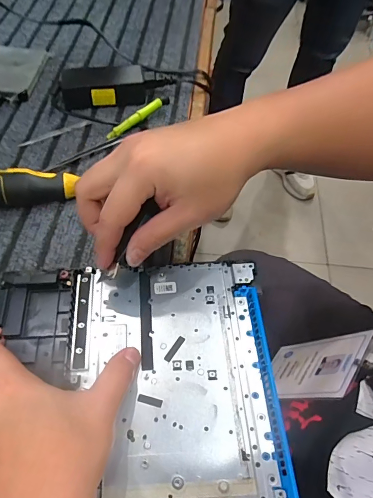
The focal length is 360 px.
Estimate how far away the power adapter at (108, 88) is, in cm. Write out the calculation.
Endpoints: (60, 89), (144, 84)
Physical size ≈ 11.3 cm
Apparent size = sqrt((144 - 60)^2 + (89 - 84)^2) = 84 px
Depth = focal length * physical size / apparent size = 360 * 11.3 / 84 = 48.4 cm
